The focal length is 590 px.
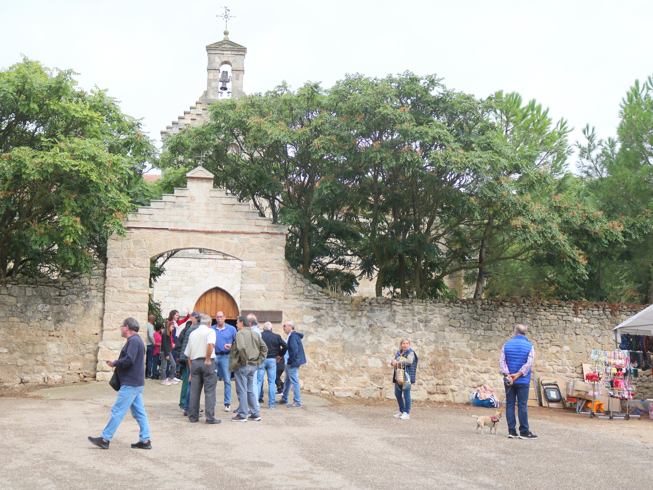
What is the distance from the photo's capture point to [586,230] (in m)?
14.7

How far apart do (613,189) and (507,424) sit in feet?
31.3

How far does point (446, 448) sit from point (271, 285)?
6625 mm

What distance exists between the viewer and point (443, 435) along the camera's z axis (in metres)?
8.72

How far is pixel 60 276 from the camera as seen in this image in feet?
43.6

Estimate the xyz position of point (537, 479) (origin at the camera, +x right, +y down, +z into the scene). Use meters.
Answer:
(2.22, 2.47, 6.16)

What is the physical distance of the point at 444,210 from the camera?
15.0m

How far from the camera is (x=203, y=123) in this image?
753 inches

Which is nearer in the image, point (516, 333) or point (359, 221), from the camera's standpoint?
point (516, 333)

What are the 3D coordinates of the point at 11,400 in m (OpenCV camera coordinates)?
(-5.69, 2.80, 10.63)

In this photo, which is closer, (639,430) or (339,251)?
(639,430)

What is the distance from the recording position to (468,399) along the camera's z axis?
14299 millimetres

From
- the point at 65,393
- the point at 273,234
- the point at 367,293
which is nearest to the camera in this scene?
the point at 65,393

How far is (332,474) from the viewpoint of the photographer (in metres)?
6.09

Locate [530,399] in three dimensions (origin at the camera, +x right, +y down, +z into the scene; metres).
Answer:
(5.04, 3.81, 14.45)

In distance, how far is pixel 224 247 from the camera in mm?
13312

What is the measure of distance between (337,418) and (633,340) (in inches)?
313

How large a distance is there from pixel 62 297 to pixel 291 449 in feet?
25.7

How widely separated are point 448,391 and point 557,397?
106 inches

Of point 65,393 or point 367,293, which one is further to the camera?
point 367,293

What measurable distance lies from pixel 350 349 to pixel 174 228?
4.93 meters

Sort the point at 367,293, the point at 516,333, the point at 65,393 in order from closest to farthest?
the point at 516,333
the point at 65,393
the point at 367,293

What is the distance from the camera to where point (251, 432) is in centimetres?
814
